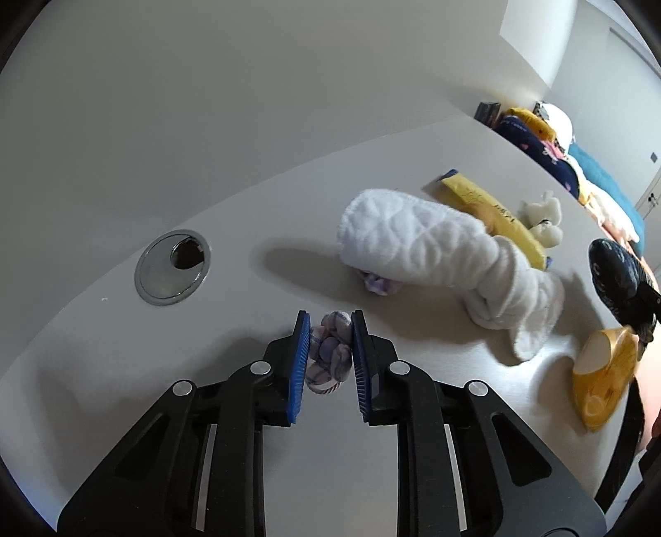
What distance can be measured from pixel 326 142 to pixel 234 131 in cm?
10.7

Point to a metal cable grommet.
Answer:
(171, 266)

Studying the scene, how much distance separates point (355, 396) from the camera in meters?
0.132

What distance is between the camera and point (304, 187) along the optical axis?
0.225m

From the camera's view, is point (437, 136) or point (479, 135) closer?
point (437, 136)

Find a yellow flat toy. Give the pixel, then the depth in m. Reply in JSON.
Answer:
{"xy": [495, 215], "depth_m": 0.203}

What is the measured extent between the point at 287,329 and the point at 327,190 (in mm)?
133

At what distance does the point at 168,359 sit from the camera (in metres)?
0.128

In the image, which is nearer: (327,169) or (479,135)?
(327,169)

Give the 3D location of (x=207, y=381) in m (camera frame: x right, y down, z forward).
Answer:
(-0.073, 0.069, 0.125)

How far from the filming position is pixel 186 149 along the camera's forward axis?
0.146 meters

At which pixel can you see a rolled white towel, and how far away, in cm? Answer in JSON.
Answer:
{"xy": [413, 239], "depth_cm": 14.5}

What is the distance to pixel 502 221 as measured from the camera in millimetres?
206

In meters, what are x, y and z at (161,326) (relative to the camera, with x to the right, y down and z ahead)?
(-0.113, 0.042, 0.138)

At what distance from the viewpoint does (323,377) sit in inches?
4.60

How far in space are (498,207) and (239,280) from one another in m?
0.245

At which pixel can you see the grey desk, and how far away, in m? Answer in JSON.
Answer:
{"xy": [247, 313], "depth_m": 0.153}

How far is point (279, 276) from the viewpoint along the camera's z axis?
171 millimetres

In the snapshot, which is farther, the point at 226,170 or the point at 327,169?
the point at 327,169

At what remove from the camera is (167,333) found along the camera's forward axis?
0.137 metres

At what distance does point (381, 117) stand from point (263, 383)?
0.986ft

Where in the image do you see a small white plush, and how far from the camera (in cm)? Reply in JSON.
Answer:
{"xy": [543, 218], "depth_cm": 22.6}

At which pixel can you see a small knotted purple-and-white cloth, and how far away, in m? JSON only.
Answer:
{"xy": [326, 355], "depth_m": 0.117}
